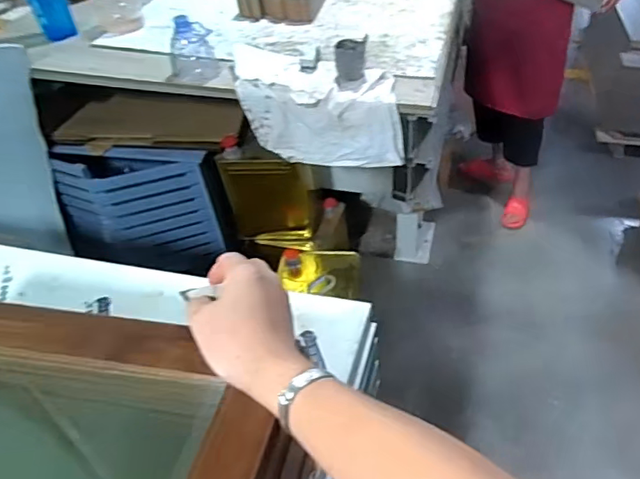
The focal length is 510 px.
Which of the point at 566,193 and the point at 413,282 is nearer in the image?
the point at 413,282

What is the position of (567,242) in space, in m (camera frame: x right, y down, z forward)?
(0.964, 0.012, 1.867)

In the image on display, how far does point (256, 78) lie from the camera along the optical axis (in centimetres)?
113.6

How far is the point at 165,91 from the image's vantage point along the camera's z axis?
124.7cm

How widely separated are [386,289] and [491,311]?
1.188 feet

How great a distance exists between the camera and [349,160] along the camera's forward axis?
117.0 centimetres

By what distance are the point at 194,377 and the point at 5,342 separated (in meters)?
0.174

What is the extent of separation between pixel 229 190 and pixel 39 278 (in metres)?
0.729

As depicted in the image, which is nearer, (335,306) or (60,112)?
(335,306)

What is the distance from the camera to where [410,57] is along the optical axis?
3.849 feet

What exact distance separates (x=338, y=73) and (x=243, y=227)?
665mm

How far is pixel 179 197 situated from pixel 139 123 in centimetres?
22.1

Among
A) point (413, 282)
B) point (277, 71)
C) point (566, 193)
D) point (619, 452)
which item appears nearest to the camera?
point (277, 71)

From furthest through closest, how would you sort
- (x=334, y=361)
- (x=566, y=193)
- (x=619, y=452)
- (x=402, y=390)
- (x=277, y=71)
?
(x=566, y=193) → (x=402, y=390) → (x=619, y=452) → (x=277, y=71) → (x=334, y=361)

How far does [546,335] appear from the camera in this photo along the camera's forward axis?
4.971 ft

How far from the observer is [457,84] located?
194.7 centimetres

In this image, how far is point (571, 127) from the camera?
2424 mm

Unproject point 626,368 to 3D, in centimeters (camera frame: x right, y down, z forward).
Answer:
(89.3, 37.8, 137.3)

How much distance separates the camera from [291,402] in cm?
34.3

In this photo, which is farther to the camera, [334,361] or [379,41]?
[379,41]

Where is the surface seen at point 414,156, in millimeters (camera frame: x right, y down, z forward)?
(223, -193, 1173)

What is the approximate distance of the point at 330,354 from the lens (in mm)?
665

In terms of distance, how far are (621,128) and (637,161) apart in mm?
250
